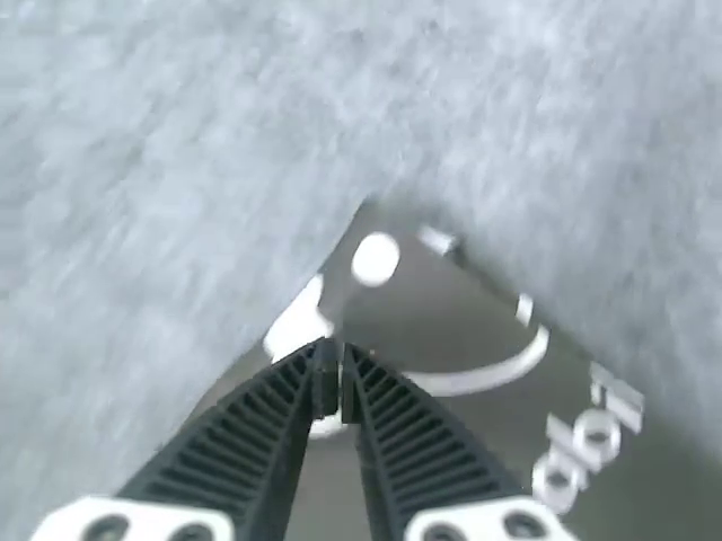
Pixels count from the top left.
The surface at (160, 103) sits 15.1 cm from the camera.
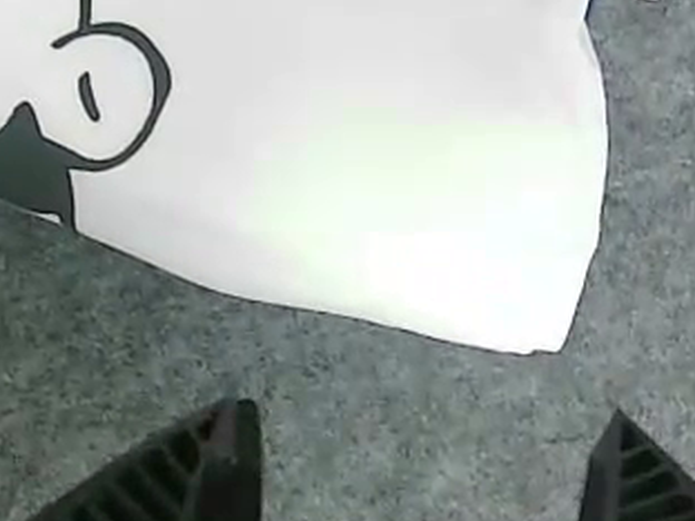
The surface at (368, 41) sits 18.8 cm from the camera.
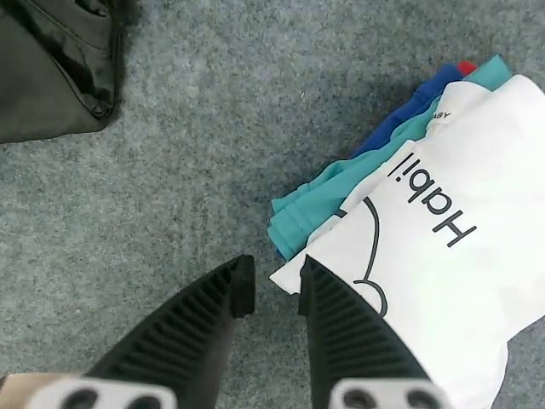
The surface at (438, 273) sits 21.7 cm from the camera.
